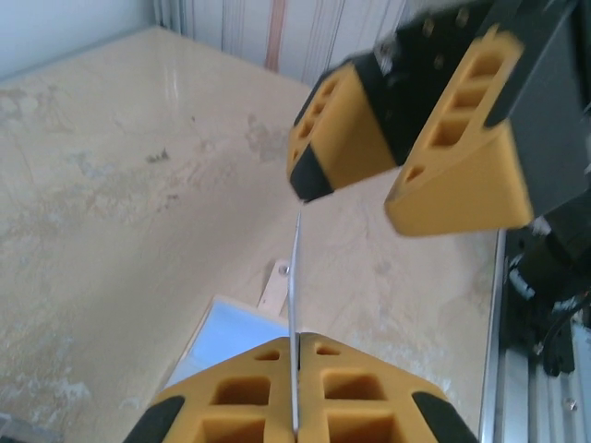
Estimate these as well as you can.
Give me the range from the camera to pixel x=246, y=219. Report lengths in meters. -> 0.417 meters
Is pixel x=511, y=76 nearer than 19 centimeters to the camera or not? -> yes
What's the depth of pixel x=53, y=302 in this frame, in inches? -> 12.4 inches
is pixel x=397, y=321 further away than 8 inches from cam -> yes
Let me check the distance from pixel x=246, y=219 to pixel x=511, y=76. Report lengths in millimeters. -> 340 millimeters
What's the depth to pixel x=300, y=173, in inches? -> 6.4 inches
